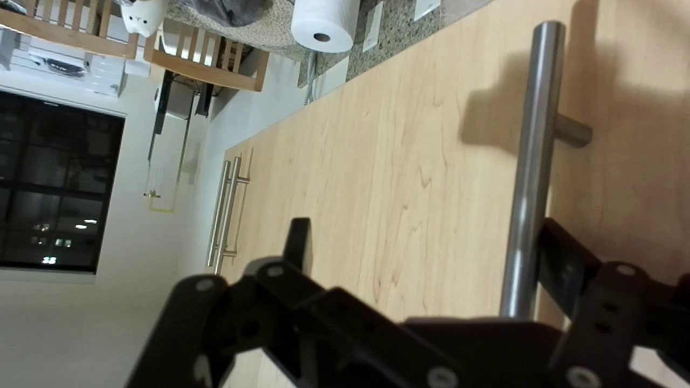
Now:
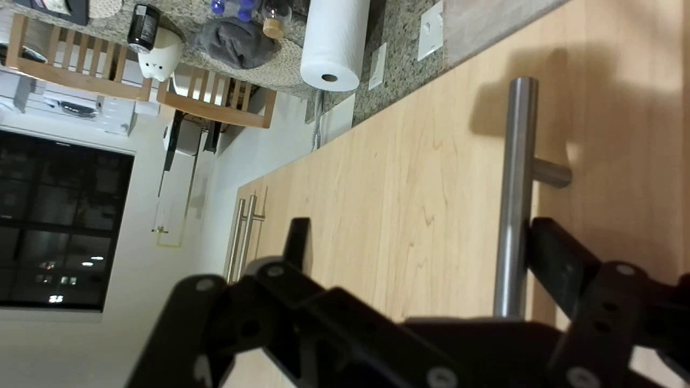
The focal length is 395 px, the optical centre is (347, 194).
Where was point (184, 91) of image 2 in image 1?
[173, 50]
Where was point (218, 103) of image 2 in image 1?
[208, 64]
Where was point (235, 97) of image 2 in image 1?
[226, 59]
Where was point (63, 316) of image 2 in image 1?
[57, 277]
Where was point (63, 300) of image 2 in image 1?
[56, 262]
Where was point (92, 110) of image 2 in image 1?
[80, 69]
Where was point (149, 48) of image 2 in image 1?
[131, 1]
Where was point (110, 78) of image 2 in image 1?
[94, 34]
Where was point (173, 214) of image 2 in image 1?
[165, 178]
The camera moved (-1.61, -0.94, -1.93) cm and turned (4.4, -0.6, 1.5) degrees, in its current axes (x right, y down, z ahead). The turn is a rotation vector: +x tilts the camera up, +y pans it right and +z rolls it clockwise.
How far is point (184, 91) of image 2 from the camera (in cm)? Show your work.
In image 1: (173, 50)
Lens distortion: small
Corrected for the turn = (173, 50) rotated by (-4.4, 0.6, -1.5) degrees = (179, 88)
Parallax in x = 179 - 184 = -5 px, too small to triangulate
Depth by eye ≈ 169.1 cm
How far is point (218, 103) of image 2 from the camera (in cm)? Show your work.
In image 1: (208, 64)
Lens distortion: small
Corrected for the turn = (208, 64) rotated by (-4.4, 0.6, -1.5) degrees = (213, 101)
Parallax in x = 213 - 218 = -5 px, too small to triangulate
Depth by eye ≈ 175.7 cm
